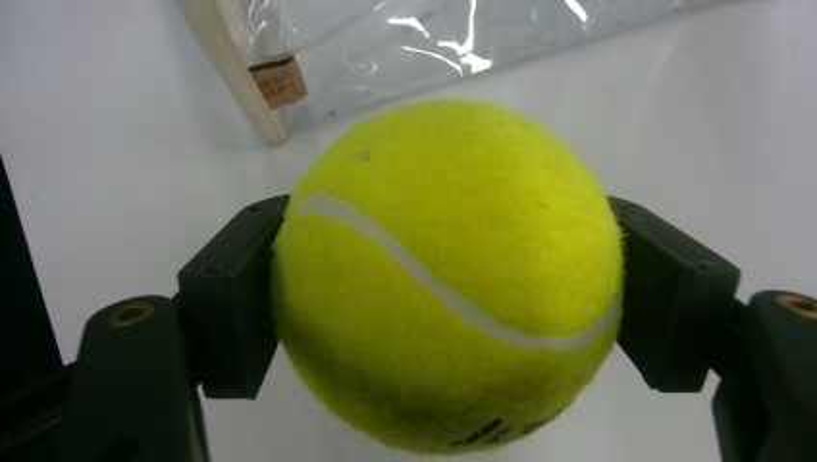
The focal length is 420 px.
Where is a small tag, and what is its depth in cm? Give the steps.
Position in the image: (276, 76)
Edge pixels: (260, 89), (300, 74)
Size in the image = √((300 − 260)² + (89 − 74)²) = 43 px
True size ≈ 1.7 cm
Distance from the camera = focal length × true size ÷ size in the image = 420 × 1.7 ÷ 43 = 16.6 cm
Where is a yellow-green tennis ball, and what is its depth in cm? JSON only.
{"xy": [446, 262], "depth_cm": 6.6}
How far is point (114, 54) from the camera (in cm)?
21.7
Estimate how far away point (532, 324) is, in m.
0.064
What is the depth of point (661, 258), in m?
0.076
